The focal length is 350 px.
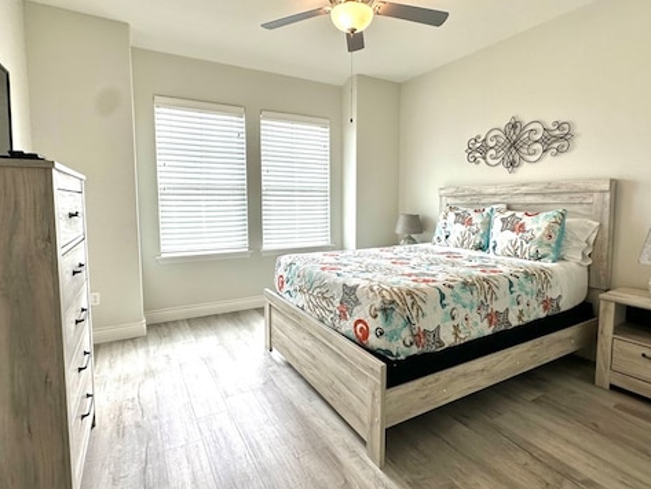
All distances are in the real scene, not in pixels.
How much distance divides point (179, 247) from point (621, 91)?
13.1ft

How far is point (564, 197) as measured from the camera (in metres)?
2.74

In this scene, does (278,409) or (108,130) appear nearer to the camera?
(278,409)

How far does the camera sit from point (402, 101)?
4.34 m

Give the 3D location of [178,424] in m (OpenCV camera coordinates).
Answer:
(-0.81, 0.99, 2.02)

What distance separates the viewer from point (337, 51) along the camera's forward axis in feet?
11.1

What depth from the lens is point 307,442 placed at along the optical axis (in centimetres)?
185

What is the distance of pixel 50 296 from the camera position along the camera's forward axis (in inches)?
46.9

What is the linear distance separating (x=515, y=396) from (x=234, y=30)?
3.52m

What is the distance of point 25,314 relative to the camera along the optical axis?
1170mm

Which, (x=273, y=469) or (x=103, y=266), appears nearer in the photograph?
(x=273, y=469)

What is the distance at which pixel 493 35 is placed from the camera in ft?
9.85

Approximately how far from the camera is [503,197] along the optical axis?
10.4 feet

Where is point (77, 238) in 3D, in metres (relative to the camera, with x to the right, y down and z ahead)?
(-1.11, -0.03, 1.61)

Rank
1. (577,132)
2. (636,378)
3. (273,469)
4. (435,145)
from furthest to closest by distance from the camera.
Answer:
(435,145), (577,132), (636,378), (273,469)

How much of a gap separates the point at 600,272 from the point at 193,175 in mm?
3690

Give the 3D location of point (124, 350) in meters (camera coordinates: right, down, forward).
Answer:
(-1.64, 0.86, 2.99)

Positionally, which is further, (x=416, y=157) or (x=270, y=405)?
(x=416, y=157)

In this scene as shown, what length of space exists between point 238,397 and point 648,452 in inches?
86.9

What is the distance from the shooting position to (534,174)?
298 cm

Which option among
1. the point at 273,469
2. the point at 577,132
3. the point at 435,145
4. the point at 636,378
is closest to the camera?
the point at 273,469

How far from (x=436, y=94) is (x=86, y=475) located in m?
4.21

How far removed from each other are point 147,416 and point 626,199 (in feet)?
11.3
